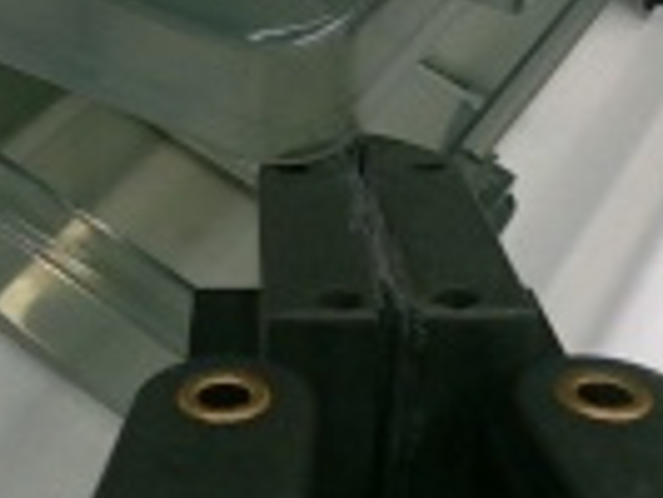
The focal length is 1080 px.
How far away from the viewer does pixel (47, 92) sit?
I'd estimate 17.3 centimeters.
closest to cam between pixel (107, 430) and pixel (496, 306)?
Pixel (496, 306), it seems.
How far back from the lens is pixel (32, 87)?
Roughly 17.0 centimeters from the viewpoint.
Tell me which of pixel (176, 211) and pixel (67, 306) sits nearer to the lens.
Looks like pixel (67, 306).
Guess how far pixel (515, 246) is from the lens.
It's about 18.4 centimeters away.
